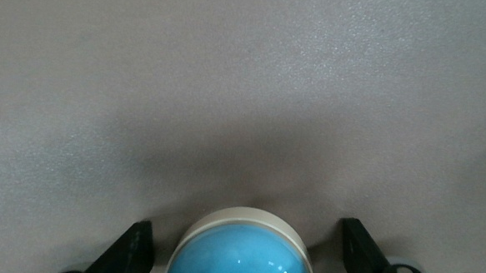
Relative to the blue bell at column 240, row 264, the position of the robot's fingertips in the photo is higher.
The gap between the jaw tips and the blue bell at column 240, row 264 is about 1.9 inches.
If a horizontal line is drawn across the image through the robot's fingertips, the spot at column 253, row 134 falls above it.
